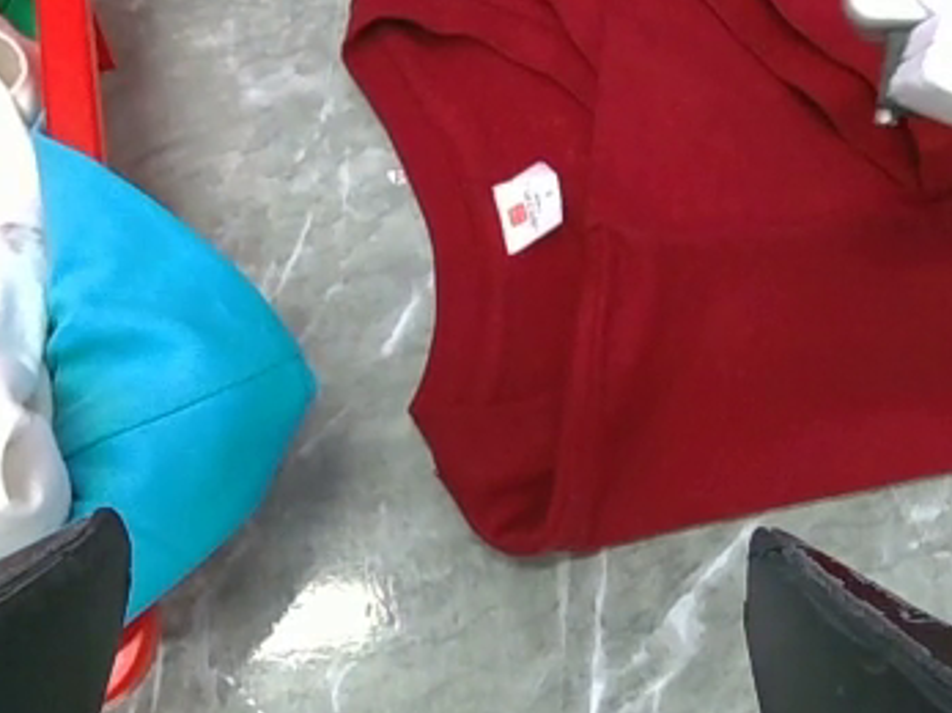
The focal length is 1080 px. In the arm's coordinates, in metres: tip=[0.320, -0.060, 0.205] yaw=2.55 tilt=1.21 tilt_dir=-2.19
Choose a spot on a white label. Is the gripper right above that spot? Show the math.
White label: pixel (530, 207)
Going straight down, the gripper lands at: (405, 678)
Gap right in the image ~ 0.036 m
Gap up in the image ~ 0.159 m
Image right, in the arm's axes = (cos(yaw), sin(yaw)) = (cos(2.55), sin(2.55)) = (-0.830, 0.558)
Image up, in the arm's axes = (-sin(yaw), cos(yaw)) = (-0.558, -0.830)
Move = gap right * image right + gap up * image up = 0.036 * (-0.830, 0.558) + 0.159 * (-0.558, -0.830) = (-0.119, -0.112) m
Goal = tip + move = (0.320, -0.060) + (-0.119, -0.112) = (0.201, -0.172) m
Distance to move = sqrt((-0.119)**2 + (-0.112)**2) = 0.163 m
Lined up (within 0.02 m)? 0.163 >= 0.02, so no
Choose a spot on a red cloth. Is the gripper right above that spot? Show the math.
Red cloth: pixel (775, 311)
Going straight down, the gripper lands at: (405, 678)
Gap right in the image ~ 0.121 m
Gap up in the image ~ 0.125 m
Image right, in the arm's axes = (cos(yaw), sin(yaw)) = (cos(2.55), sin(2.55)) = (-0.830, 0.558)
Image up, in the arm's axes = (-sin(yaw), cos(yaw)) = (-0.558, -0.830)
Move = gap right * image right + gap up * image up = 0.121 * (-0.830, 0.558) + 0.125 * (-0.558, -0.830) = (-0.170, -0.036) m
Goal = tip + move = (0.320, -0.060) + (-0.170, -0.036) = (0.150, -0.096) m
Distance to move = sqrt((-0.170)**2 + (-0.036)**2) = 0.174 m
Lined up (within 0.02 m)? 0.174 >= 0.02, so no
